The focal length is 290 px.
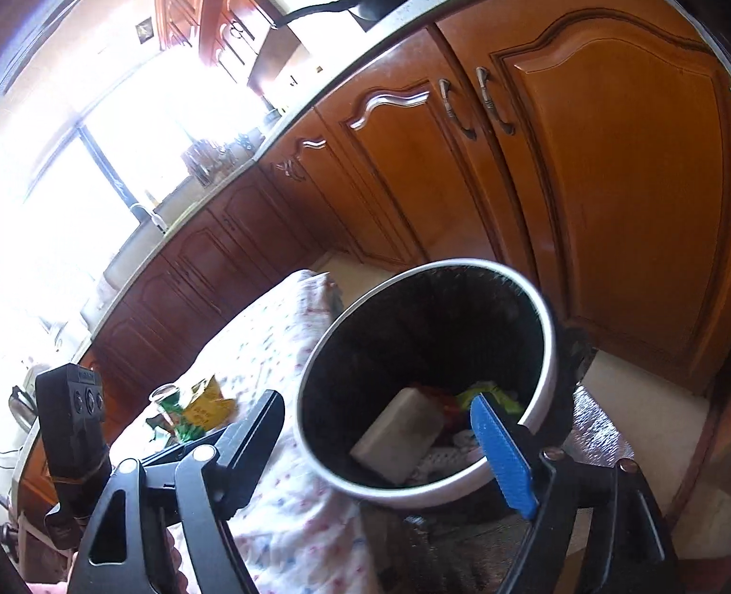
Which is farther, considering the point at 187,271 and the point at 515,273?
the point at 187,271

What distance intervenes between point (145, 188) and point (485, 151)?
88.19 inches

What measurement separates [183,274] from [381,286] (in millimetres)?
1553

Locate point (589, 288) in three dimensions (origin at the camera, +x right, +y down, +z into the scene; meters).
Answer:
(0.430, -0.023, 0.445)

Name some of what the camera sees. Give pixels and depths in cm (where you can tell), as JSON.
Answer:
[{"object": "yellow wrapper", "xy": [209, 408], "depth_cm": 31.1}, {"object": "bright window", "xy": [84, 180]}, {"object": "round bin", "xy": [551, 351], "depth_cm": 13.5}, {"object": "white sponge block", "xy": [399, 434], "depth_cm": 22.9}, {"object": "small clear cup", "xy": [164, 394]}]

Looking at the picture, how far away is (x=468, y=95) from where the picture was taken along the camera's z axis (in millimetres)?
359

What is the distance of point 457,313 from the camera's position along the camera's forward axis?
0.901 ft

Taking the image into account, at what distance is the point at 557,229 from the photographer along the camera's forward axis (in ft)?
1.410

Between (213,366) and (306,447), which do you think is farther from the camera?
(213,366)

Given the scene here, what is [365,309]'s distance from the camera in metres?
0.291

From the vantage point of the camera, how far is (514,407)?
223mm

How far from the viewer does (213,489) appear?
0.059 metres

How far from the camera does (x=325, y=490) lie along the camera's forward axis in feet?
0.627

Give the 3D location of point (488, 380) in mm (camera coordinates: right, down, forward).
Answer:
(124, 83, 269)

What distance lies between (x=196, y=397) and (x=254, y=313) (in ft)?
0.685

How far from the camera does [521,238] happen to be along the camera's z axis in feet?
1.690

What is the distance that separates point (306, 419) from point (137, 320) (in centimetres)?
171.7

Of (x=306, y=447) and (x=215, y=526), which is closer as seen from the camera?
(x=215, y=526)
